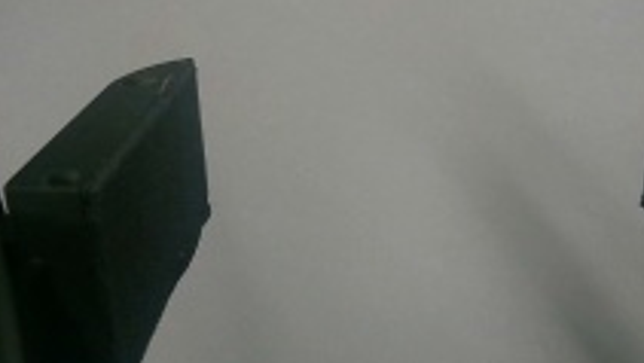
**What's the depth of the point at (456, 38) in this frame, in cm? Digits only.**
18.3

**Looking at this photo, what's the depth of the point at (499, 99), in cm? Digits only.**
17.1

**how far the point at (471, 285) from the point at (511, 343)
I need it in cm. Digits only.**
1.6

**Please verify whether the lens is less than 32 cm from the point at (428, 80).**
yes

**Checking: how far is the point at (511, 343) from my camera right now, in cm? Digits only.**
14.8

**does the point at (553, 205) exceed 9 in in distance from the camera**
no

